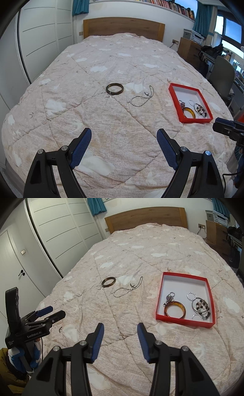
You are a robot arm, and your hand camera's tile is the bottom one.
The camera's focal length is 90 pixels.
From where this photo was taken, how far away is the red tray at 182,319? Use a full sentence.
By my estimate, the red tray at 182,319 is 21.5 centimetres from the camera.
From where this photo was taken, how far away is pixel 67,228? Use a full sentence.
By my estimate, pixel 67,228 is 94.5 centimetres from the camera.
From where this photo was taken, how far away is pixel 126,336? Use a full sentence.
By my estimate, pixel 126,336 is 27.3 centimetres from the camera.
From where this photo was taken, how far away is pixel 199,307? Use a full sentence.
By my estimate, pixel 199,307 is 23.8 centimetres from the camera.
From where this photo was taken, how far away is pixel 144,266? Use a full sentence.
By my estimate, pixel 144,266 is 47.5 centimetres from the camera.
From where this photo was taken, how far away is pixel 107,291? Use a full sentence.
By my estimate, pixel 107,291 is 42.3 centimetres from the camera.
Which lies at the greater depth: pixel 108,323 or pixel 64,264? Use a full sentence.
Comparing pixel 108,323 with pixel 64,264, the object at greater depth is pixel 64,264.
Could you work out the distance between pixel 144,266 and the red tray at 182,319? Use a full sentence.
Pixel 144,266 and the red tray at 182,319 are 35.6 centimetres apart.
